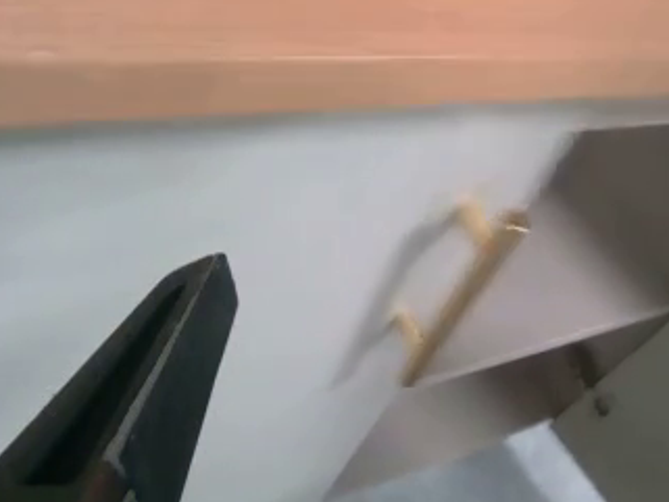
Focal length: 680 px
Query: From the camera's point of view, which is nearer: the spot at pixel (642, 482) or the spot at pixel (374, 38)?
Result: spot at pixel (374, 38)
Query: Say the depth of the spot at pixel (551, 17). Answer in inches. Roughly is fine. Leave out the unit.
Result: 10
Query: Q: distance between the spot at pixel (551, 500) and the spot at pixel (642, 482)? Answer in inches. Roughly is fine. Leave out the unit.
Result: 6
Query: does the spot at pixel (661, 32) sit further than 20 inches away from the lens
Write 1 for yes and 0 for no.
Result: 0
